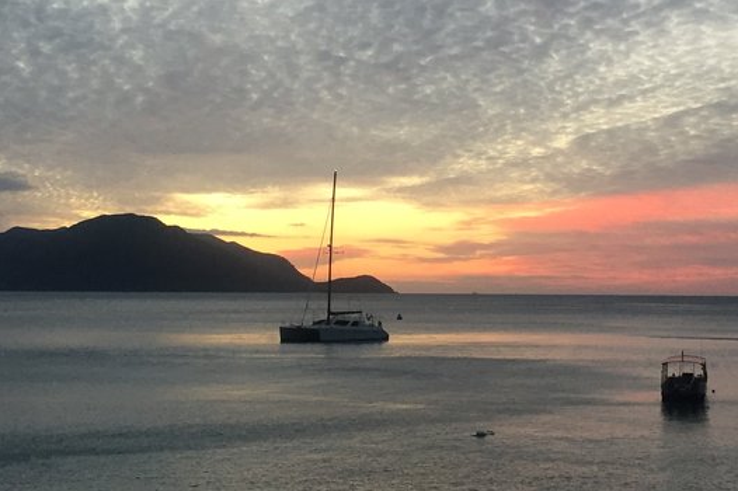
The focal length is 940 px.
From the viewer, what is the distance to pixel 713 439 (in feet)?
198

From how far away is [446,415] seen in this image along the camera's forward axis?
69.3m

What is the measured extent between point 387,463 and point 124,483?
13568 mm

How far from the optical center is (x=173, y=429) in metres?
63.1

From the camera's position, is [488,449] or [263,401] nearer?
[488,449]

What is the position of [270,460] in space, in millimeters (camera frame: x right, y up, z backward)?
(-5347, -11685, -51677)

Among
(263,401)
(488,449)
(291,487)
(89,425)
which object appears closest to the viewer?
(291,487)

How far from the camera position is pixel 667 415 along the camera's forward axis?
7054cm

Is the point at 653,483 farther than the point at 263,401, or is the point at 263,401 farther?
the point at 263,401

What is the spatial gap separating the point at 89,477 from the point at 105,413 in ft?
79.2

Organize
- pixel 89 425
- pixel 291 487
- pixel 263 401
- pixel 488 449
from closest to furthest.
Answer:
pixel 291 487, pixel 488 449, pixel 89 425, pixel 263 401

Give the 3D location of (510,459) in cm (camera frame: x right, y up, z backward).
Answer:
(781, -1184, -5219)

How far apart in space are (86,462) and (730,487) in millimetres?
33530

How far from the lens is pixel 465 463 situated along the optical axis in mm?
50877

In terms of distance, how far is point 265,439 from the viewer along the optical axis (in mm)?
58511

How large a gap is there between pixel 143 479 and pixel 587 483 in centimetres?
2194

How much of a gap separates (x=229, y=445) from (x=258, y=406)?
1811cm

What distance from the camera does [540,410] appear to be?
239 feet

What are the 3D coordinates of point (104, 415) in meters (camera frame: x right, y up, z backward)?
(-19.27, -12.43, -69.84)

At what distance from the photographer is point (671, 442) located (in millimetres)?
58611

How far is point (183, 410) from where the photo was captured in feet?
239

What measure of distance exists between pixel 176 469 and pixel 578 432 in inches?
1049

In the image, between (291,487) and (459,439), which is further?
(459,439)
